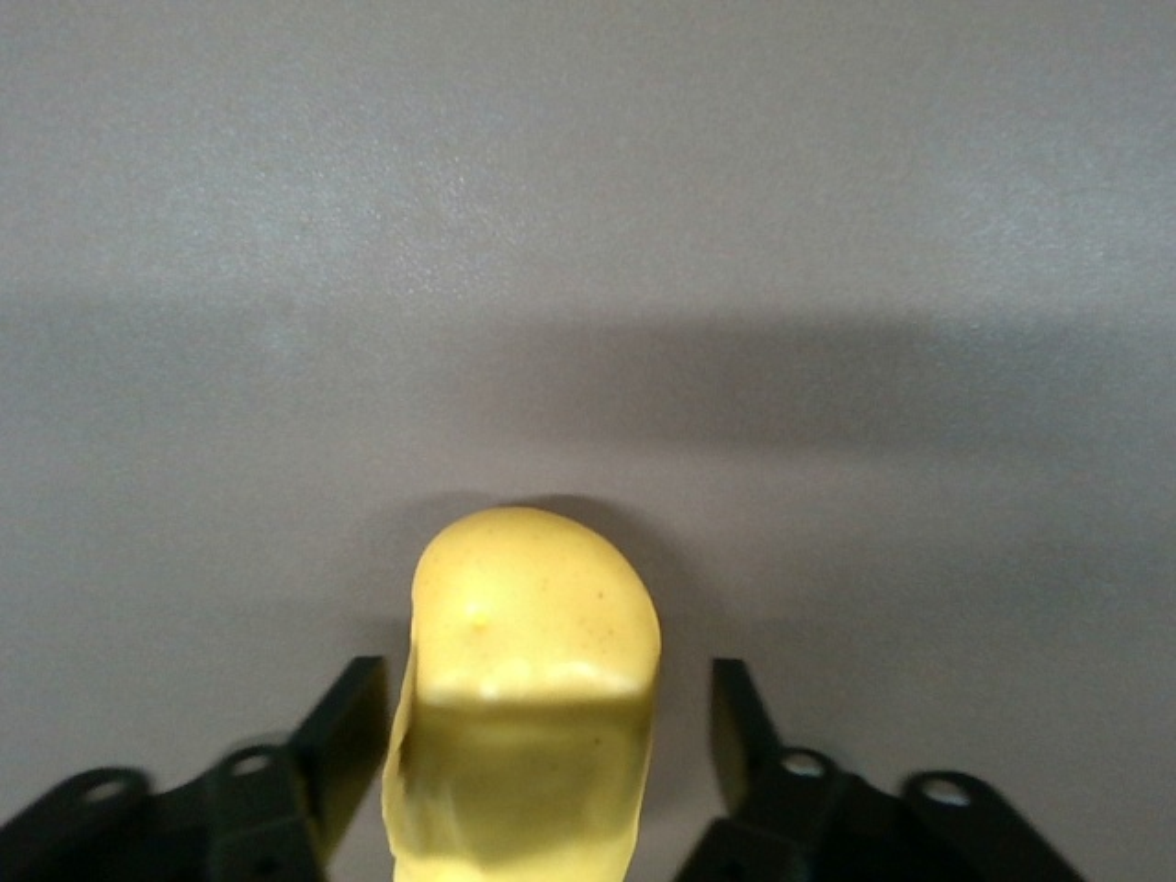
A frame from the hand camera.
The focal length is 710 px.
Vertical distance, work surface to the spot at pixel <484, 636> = 4.0 cm
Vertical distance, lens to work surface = 16.0 cm
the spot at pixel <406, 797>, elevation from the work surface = 4.3 cm
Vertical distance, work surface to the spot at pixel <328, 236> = 0.0 cm
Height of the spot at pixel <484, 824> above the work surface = 4.6 cm
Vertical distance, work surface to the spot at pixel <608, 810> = 4.0 cm
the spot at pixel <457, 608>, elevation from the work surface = 3.7 cm
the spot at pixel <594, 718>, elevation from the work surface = 3.9 cm
